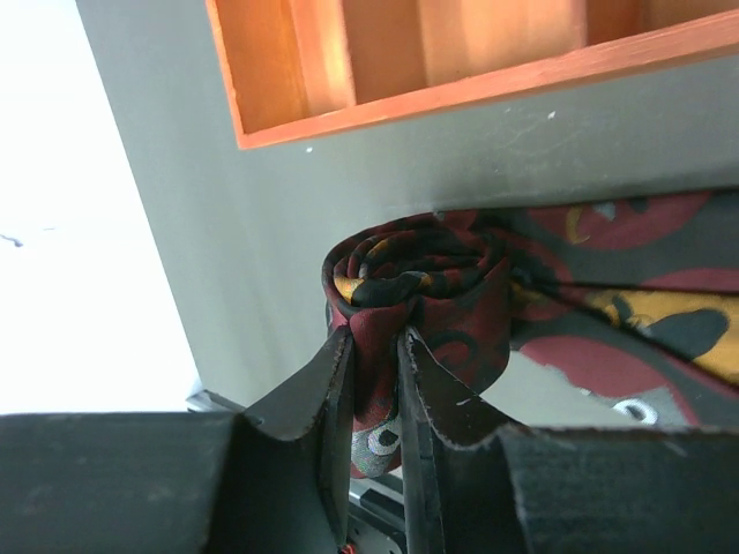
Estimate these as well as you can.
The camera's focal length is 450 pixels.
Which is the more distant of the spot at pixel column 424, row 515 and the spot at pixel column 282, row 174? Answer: spot at pixel column 282, row 174
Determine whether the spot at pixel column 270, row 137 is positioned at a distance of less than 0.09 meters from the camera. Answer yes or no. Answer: no
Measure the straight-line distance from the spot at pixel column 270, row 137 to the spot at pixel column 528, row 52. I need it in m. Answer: 0.12
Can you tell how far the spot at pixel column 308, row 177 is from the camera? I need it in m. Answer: 0.28
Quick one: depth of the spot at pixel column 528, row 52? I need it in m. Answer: 0.16
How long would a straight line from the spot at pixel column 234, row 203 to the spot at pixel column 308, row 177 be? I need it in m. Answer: 0.10
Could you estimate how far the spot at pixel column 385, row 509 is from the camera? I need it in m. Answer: 0.34
